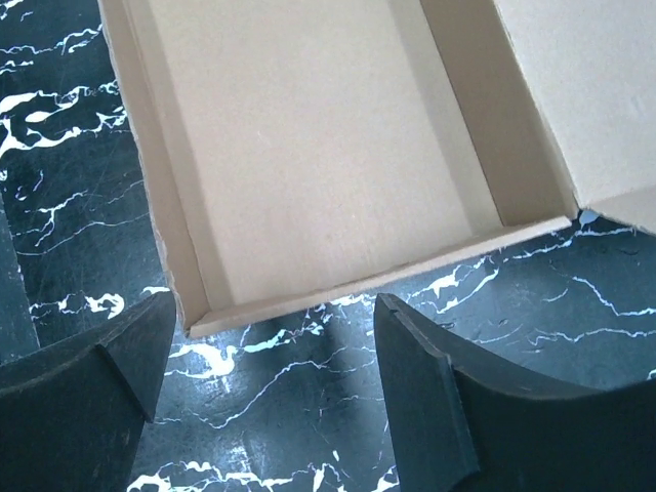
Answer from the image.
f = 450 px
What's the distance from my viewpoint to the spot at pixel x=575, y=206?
Close to 209 millimetres.

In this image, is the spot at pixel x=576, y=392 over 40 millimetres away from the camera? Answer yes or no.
Yes.

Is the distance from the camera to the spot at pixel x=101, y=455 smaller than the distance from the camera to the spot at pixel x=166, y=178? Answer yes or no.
Yes.

